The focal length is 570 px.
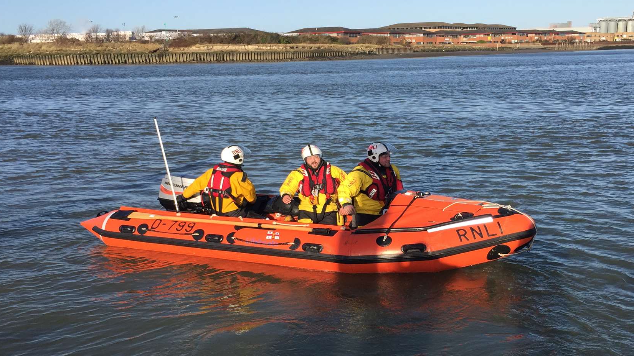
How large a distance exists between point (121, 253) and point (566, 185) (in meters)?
7.45

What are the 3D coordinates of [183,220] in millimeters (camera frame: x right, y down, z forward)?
(-1741, 561, 7475)

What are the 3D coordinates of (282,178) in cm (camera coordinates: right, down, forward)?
(-68, 2, 1135)

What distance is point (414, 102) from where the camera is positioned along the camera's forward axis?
25444 mm

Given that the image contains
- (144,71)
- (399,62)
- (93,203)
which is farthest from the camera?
(399,62)

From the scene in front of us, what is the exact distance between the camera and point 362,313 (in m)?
5.70

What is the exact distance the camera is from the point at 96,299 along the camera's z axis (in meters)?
6.24

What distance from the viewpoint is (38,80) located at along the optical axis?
149ft

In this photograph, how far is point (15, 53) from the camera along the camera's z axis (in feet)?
265

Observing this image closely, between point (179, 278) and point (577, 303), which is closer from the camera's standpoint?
point (577, 303)

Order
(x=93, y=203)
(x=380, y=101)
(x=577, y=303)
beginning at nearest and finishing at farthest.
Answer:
(x=577, y=303) → (x=93, y=203) → (x=380, y=101)

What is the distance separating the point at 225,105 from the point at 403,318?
837 inches

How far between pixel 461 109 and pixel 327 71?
112 ft

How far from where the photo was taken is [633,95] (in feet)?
81.2

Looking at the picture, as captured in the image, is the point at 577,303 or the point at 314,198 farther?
the point at 314,198

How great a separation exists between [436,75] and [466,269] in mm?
40822

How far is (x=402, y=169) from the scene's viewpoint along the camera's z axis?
39.6ft

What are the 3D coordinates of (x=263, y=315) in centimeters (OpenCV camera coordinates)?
(-53, 139, 572)

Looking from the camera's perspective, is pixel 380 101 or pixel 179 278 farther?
pixel 380 101

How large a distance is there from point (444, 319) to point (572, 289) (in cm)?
159

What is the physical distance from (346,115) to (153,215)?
14315 mm

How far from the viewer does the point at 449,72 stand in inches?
1940

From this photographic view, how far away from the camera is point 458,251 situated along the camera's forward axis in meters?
6.36
